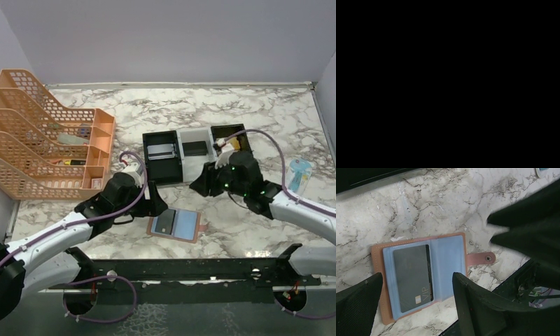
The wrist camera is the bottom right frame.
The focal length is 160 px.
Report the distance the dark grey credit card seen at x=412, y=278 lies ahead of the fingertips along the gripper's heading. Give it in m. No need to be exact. Approx. 0.03m
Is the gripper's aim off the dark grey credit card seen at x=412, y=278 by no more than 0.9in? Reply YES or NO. NO
